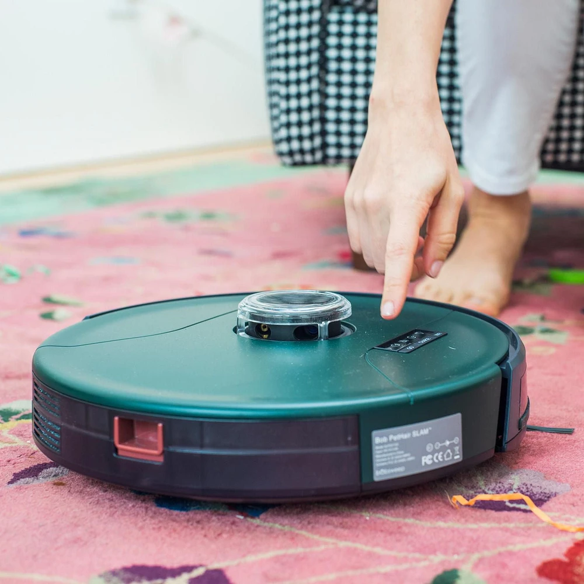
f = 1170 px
Measured from the camera, the clear plastic dome at (294, 315) is 86.0 cm away.
When point (250, 329) and the robot vacuum at (278, 395) are compared by camera distance, the farther is point (250, 329).
Straight-line distance, the clear plastic dome at (294, 315) to the robot vacuum at (278, 395): 11.4 cm.
Point (348, 365) appears at a camera distance of 81.0 cm.
Looking through the camera, point (567, 446) is about 89.0 cm away.
The distance from the camera to point (274, 471) is 75.0 cm.
